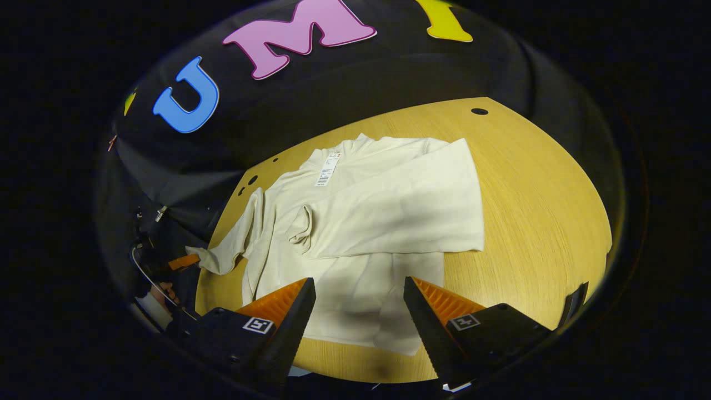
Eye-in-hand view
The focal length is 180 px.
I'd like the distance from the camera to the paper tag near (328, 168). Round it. 42 centimetres
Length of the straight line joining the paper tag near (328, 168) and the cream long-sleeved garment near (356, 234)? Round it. 23 centimetres
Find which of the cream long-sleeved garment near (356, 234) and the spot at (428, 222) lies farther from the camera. the cream long-sleeved garment near (356, 234)
